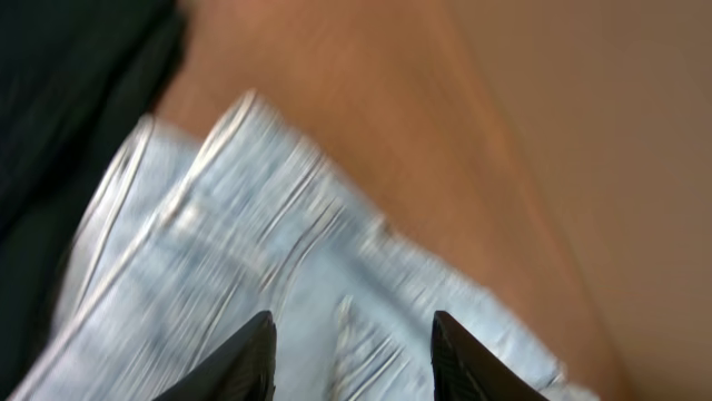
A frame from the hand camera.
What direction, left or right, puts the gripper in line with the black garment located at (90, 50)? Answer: left
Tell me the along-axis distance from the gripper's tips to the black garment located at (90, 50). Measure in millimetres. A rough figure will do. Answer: 100mm
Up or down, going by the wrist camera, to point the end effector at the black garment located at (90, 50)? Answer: up
